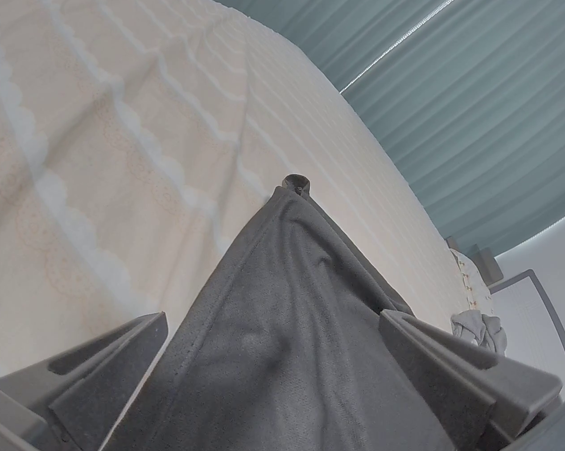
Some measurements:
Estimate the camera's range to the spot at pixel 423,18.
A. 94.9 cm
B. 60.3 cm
A

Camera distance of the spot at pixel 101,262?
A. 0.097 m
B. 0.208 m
A

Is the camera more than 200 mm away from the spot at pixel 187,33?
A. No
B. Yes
B

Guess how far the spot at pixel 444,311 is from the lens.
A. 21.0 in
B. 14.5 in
A

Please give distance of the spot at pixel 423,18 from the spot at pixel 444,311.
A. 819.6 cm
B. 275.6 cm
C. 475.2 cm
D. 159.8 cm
D

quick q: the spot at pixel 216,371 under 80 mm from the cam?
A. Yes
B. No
B

